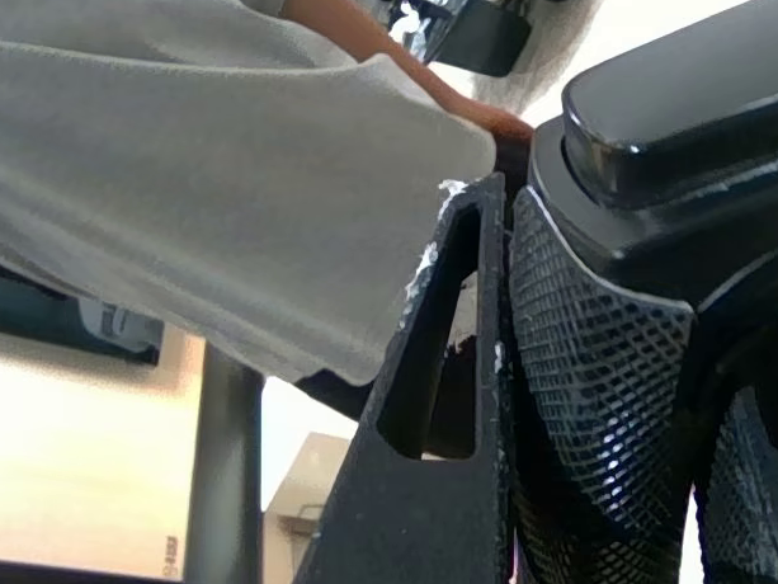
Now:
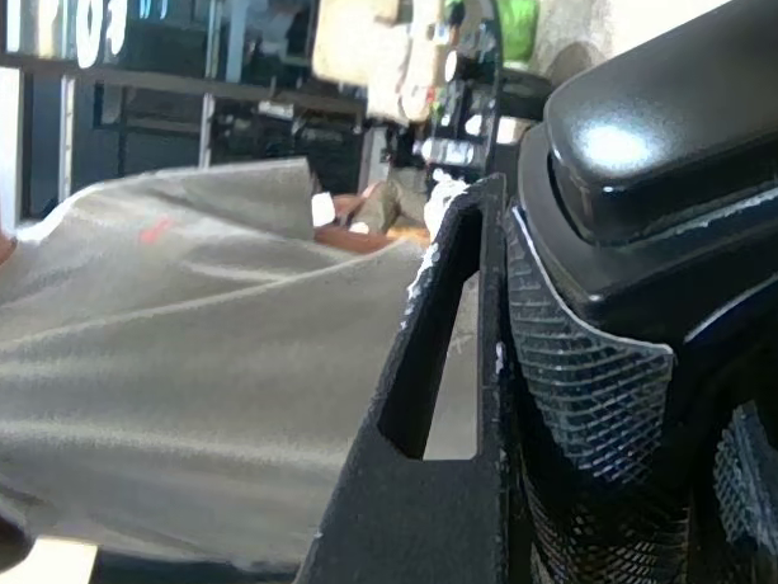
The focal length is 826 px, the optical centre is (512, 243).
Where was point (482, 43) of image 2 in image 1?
out of view
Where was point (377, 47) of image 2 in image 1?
out of view
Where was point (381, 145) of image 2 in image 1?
out of view
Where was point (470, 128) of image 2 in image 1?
out of view
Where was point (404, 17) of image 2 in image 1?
out of view
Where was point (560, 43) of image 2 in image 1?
out of view
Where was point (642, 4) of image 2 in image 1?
out of view
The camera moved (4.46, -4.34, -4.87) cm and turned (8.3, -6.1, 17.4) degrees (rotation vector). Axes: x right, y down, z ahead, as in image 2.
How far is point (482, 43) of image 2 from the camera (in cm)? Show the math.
In image 1: out of view, so can't triangulate
Estimated depth ~ 273.0 cm
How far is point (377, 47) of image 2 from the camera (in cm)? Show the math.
In image 1: out of view, so can't triangulate
Estimated depth ~ 392.6 cm
